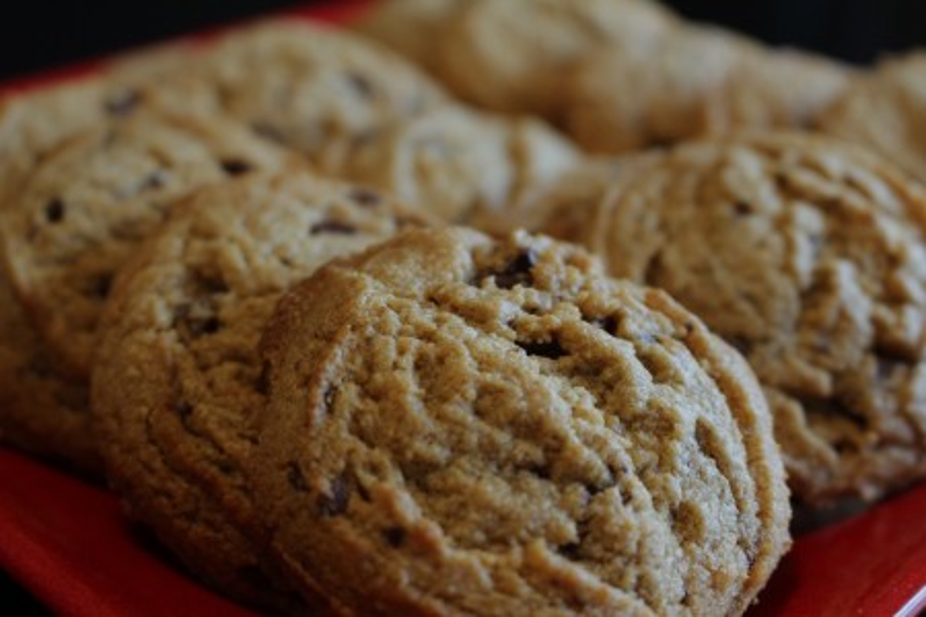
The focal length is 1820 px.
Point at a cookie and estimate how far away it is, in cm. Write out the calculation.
Location: (694, 91)
Endpoints: (564, 103), (848, 75)
Size in pixels = sqrt((848 - 564)^2 + (103 - 75)^2) = 285 px
Physical size ≈ 6.8 cm
Depth = focal length * physical size / size in pixels = 1820 * 6.8 / 285 = 43.4 cm
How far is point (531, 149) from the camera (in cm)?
39.5
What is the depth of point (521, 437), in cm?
28.6
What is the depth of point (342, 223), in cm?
33.6
